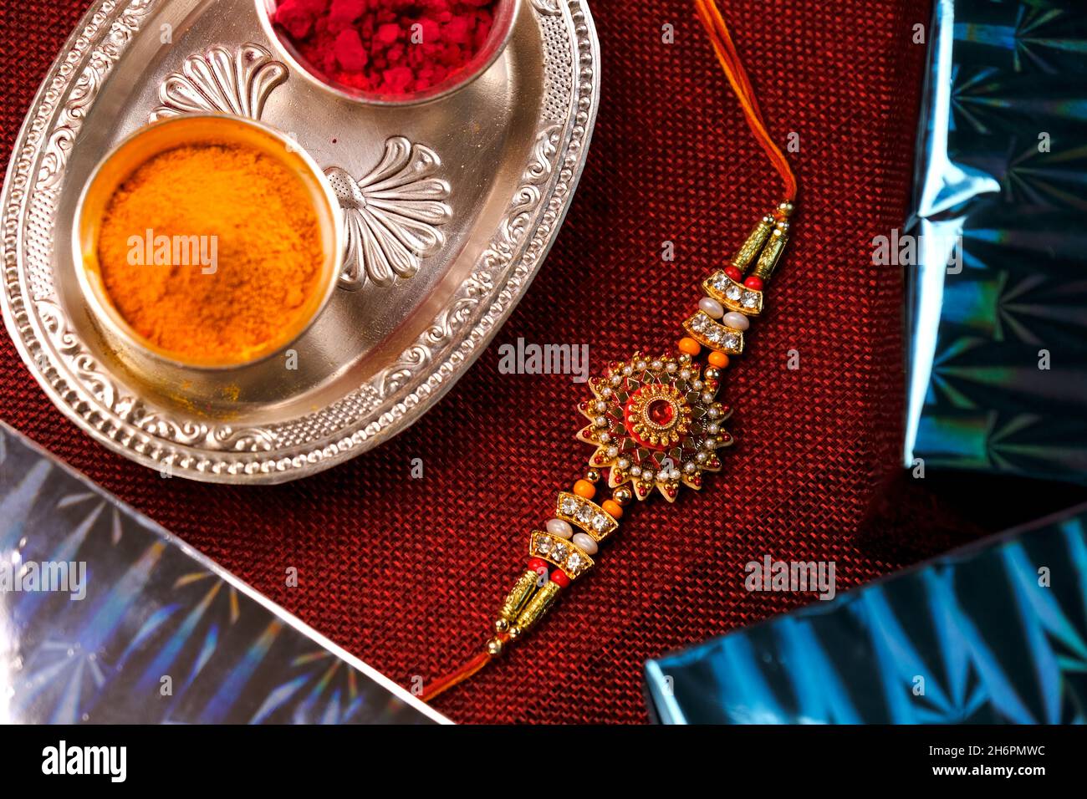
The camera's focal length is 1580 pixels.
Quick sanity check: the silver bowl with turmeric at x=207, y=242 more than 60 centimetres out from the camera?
nope

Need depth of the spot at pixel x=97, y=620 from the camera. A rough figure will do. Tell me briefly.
From where the picture was taken, the spot at pixel x=97, y=620 is about 33 centimetres away.

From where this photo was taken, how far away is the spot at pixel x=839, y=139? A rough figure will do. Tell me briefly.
The spot at pixel x=839, y=139 is at a depth of 34 centimetres.

